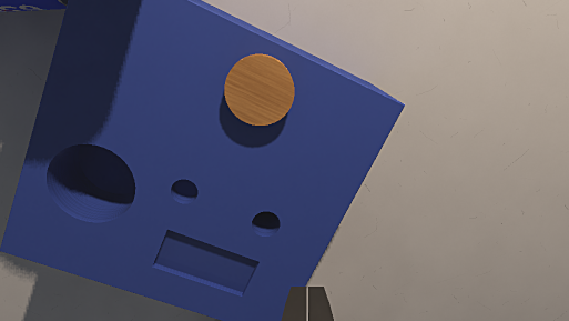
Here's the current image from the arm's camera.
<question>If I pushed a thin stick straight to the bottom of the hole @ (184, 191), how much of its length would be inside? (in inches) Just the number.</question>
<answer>0.3</answer>
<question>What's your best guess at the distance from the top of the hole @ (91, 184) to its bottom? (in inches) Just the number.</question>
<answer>1.3</answer>
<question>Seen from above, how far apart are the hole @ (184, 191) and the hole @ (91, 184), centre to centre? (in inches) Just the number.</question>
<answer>1.6</answer>
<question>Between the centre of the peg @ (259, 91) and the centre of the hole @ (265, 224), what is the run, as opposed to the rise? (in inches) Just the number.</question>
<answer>2.6</answer>
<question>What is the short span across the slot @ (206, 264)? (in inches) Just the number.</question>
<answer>0.9</answer>
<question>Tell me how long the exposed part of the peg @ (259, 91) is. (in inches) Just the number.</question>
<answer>0.3</answer>
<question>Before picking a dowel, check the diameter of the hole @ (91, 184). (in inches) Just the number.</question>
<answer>1.5</answer>
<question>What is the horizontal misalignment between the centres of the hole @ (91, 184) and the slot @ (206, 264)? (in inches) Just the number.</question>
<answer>2.6</answer>
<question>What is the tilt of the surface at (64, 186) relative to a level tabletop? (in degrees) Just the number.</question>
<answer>90</answer>
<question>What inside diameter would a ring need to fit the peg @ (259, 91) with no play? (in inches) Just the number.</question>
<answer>1.2</answer>
